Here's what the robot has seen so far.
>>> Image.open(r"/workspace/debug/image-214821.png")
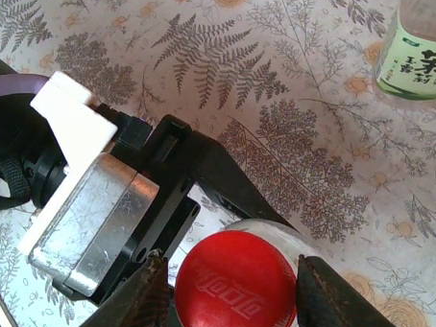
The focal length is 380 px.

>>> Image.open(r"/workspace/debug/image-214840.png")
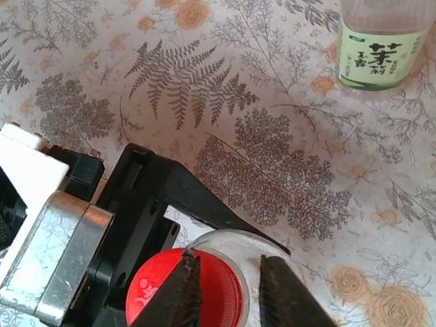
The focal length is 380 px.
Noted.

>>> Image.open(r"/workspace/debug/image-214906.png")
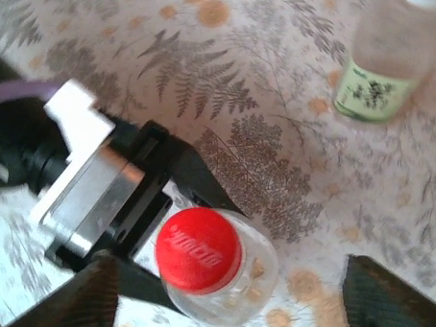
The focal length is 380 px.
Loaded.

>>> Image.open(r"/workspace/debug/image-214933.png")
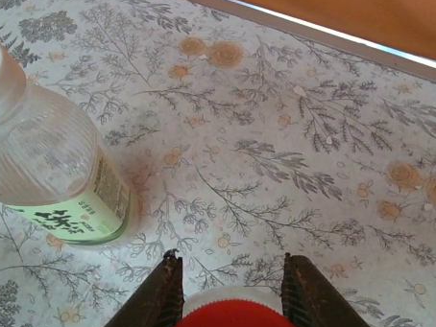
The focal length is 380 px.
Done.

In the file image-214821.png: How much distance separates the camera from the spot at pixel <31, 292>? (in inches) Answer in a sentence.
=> The picture puts the spot at pixel <31, 292> at a depth of 14.4 inches.
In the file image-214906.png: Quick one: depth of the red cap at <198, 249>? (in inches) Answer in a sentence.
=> The picture puts the red cap at <198, 249> at a depth of 5.2 inches.
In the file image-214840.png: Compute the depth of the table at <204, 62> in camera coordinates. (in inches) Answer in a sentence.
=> From where the picture was taken, the table at <204, 62> is about 15.9 inches away.
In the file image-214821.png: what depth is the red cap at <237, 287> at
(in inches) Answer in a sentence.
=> The camera is separated from the red cap at <237, 287> by 3.7 inches.
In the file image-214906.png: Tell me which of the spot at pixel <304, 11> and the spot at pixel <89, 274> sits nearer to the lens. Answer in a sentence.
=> Measured from the camera, the closer of the spot at pixel <304, 11> and the spot at pixel <89, 274> is the spot at pixel <89, 274>.
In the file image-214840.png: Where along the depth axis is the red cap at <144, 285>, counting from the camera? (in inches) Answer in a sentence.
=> The camera is separated from the red cap at <144, 285> by 4.2 inches.
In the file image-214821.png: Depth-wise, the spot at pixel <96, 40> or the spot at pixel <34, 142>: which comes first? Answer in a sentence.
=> Measured from the camera, the closer of the spot at pixel <96, 40> and the spot at pixel <34, 142> is the spot at pixel <34, 142>.
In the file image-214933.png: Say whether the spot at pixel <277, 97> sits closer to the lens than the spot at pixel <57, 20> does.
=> yes
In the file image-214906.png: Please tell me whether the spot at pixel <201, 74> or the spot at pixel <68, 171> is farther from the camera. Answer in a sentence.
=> Measured from the camera, the farther of the spot at pixel <201, 74> and the spot at pixel <68, 171> is the spot at pixel <201, 74>.
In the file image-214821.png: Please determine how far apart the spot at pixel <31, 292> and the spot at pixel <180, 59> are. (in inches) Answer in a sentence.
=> The distance of the spot at pixel <31, 292> from the spot at pixel <180, 59> is about 10.9 inches.
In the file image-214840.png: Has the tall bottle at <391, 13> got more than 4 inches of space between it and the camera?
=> yes
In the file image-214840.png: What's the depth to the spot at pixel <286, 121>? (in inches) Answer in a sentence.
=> The spot at pixel <286, 121> has a depth from the camera of 14.4 inches.
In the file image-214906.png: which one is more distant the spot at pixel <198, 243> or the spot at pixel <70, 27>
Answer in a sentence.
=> Of the spot at pixel <198, 243> and the spot at pixel <70, 27>, the one farther from the camera is the spot at pixel <70, 27>.
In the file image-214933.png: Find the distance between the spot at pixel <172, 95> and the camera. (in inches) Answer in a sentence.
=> The estimated depth of the spot at pixel <172, 95> from the camera is 15.4 inches.
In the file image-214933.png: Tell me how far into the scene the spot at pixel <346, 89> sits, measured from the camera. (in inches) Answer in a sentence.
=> The estimated depth of the spot at pixel <346, 89> from the camera is 15.1 inches.
